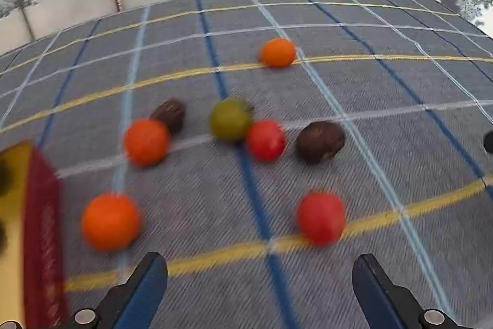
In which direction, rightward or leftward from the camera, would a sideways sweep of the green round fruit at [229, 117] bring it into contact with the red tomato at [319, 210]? rightward
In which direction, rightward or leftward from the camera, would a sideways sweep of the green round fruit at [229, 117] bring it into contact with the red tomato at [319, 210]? rightward
